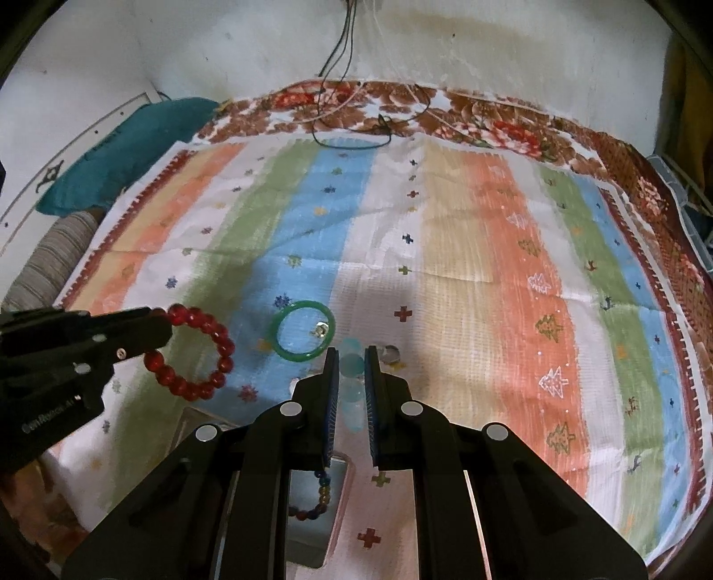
[request] Determine the distance from the point at (206,404) to the point at (402,93). I need it in centimeters. Roughly is fine.
[reply] 87 centimeters
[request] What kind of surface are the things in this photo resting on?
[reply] A bed with a striped, multicoloured cloth
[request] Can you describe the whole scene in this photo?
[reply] Black gripper jaws reach over a cloth with orange, green, blue, white and yellow stripes, spread on top of a brown and red floral cover. A red beaded bracelet hangs from another black gripper on the left, and a green ring and a metal tray holding dark beads are nearby. A teal pillow lies at the upper left, and dark cables hang down in front of a pale wall at the back.
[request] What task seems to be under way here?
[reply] Grippers seem to be picking up and sorting bracelets around a small metal tray.
[request] how far apart the point at (390,285) and the floral brown-and-red bedcover near (490,121)
I need it in centimeters. Roughly is fine.
[reply] 63 centimeters
